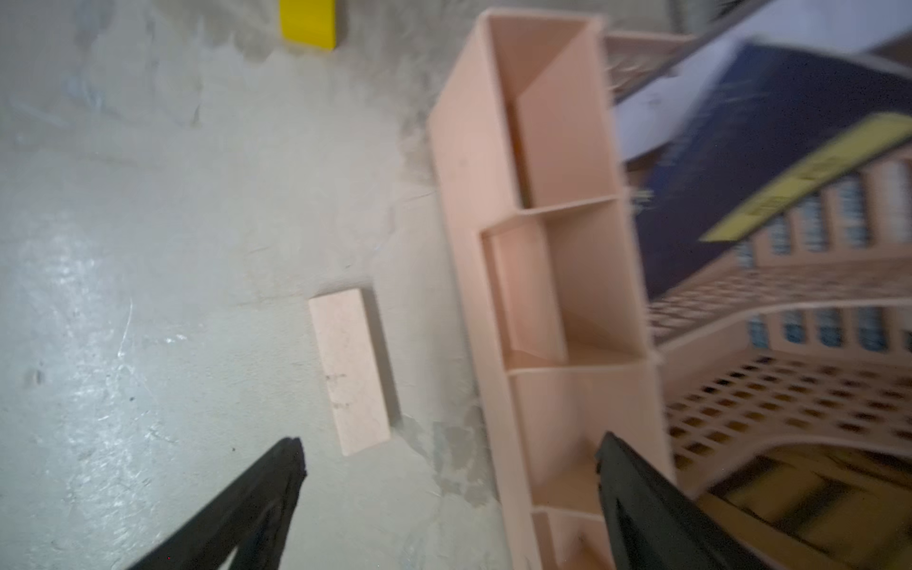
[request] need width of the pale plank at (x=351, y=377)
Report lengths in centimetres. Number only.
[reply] 3.0
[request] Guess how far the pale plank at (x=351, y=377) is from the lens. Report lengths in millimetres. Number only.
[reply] 190
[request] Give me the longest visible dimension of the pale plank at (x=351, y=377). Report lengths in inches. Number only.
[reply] 3.5
